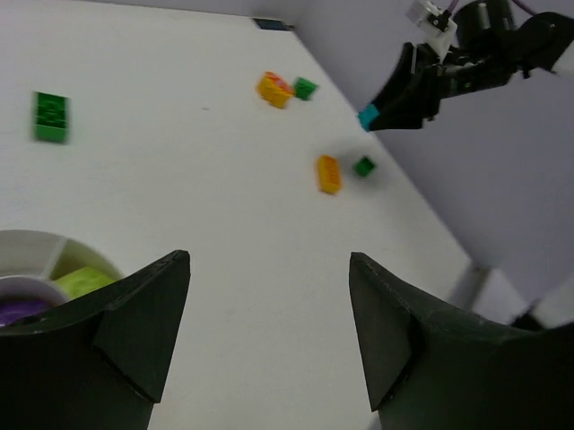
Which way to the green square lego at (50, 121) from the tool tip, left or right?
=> left
